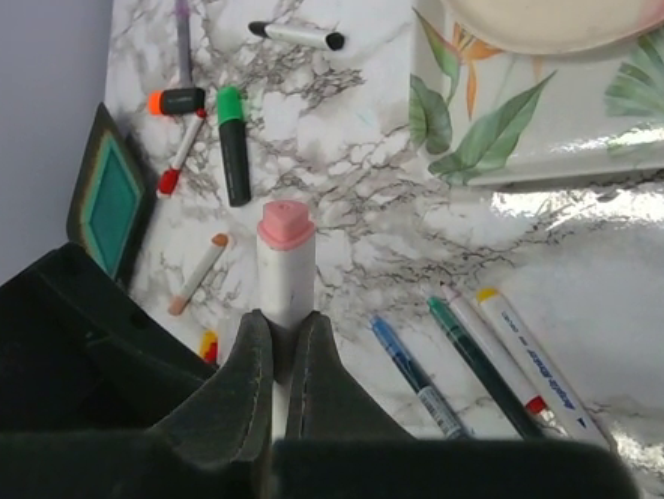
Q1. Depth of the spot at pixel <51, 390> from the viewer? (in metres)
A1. Roughly 0.204 m.

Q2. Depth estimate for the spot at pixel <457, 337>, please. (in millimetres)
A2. I'd say 318 mm.

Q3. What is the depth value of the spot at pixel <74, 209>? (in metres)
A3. Estimated at 0.818 m.

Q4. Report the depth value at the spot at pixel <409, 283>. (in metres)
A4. The spot at pixel <409, 283> sits about 0.357 m away.

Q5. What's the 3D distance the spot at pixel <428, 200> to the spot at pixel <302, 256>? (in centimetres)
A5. approx 23.2 cm

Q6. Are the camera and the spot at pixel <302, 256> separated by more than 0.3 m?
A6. no

